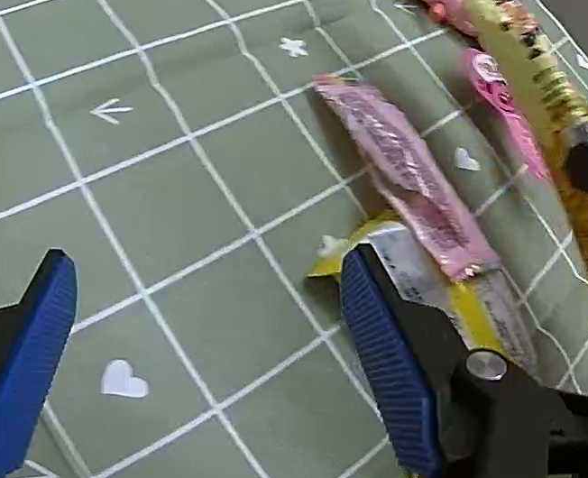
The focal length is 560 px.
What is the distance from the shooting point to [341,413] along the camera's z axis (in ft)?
0.669

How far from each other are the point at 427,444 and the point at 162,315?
13.3cm

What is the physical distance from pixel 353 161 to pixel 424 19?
5.16 inches

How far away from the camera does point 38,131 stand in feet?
0.640

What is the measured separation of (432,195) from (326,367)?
82mm

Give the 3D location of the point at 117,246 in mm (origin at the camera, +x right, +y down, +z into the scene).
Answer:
(-63, 4, 193)

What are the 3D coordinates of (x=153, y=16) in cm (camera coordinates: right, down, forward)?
(-6.5, -10.4, 23.8)

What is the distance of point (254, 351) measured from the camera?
0.657ft

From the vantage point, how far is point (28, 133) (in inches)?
7.59

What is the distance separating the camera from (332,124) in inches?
10.04

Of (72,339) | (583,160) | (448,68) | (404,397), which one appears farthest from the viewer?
(448,68)

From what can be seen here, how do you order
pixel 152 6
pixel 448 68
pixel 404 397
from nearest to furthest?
pixel 404 397 < pixel 152 6 < pixel 448 68

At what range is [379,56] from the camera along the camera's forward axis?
0.940 feet

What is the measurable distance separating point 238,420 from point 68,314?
0.096 metres

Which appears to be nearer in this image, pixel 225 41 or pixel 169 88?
pixel 169 88

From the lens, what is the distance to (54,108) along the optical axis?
0.201m

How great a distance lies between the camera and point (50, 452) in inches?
6.24

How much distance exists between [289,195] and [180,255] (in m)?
0.054

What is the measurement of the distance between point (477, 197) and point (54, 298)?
22.6cm

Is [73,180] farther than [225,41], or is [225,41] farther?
[225,41]

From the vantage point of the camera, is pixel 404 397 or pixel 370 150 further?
pixel 370 150

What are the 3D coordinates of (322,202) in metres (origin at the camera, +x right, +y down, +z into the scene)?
(0.012, -0.015, 0.236)

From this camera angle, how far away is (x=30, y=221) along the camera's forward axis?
182 millimetres
